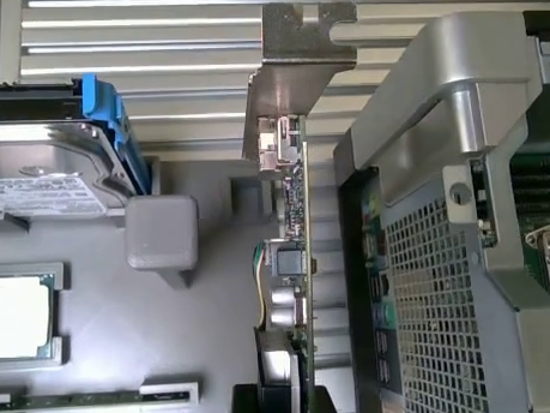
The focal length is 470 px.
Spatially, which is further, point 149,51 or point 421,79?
point 149,51

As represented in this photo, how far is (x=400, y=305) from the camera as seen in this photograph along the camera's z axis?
269 mm

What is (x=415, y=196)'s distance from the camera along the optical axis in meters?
0.247

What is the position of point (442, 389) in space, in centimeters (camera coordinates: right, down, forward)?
(7.9, 8.6, 22.3)

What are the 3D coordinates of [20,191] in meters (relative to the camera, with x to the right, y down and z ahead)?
(-0.132, -0.008, 0.236)

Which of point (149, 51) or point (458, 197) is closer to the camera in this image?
point (458, 197)

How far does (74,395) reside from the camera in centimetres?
28.1

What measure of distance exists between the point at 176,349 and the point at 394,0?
324 millimetres

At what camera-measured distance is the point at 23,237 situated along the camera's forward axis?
0.302 metres

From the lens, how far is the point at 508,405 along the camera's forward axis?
0.171 meters

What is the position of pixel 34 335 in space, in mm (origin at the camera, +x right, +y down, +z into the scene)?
(-148, 79, 277)

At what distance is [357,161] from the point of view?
11.66 inches

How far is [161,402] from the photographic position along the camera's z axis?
0.272 metres

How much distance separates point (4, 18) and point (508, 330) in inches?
15.22

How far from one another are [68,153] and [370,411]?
237 mm

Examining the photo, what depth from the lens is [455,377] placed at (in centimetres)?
20.8

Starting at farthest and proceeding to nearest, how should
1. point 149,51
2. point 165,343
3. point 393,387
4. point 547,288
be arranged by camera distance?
point 149,51
point 547,288
point 165,343
point 393,387

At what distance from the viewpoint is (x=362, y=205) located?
327mm

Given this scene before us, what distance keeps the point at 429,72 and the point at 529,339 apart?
4.26 inches

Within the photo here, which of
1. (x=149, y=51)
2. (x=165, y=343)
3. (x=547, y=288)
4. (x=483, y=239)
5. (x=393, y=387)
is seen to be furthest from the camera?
(x=149, y=51)

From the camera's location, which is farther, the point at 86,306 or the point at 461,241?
the point at 86,306

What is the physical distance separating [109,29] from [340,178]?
0.689ft

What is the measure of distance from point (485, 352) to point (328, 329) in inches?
5.84
